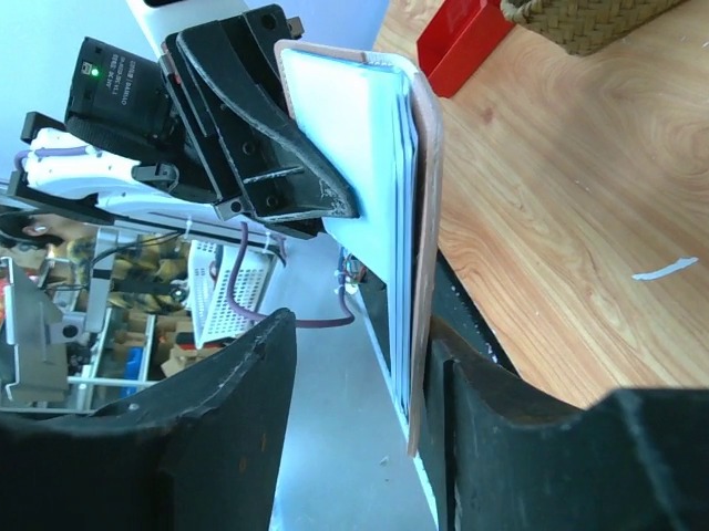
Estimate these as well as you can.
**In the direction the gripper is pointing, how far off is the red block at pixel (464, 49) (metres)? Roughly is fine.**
The red block at pixel (464, 49): 0.32 m.

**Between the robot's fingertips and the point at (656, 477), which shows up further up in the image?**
In the image, the robot's fingertips appear further up.

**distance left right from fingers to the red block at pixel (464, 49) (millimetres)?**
It's 80 mm to the right.

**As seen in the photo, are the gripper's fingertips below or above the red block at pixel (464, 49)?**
In the photo, the gripper's fingertips are below the red block at pixel (464, 49).

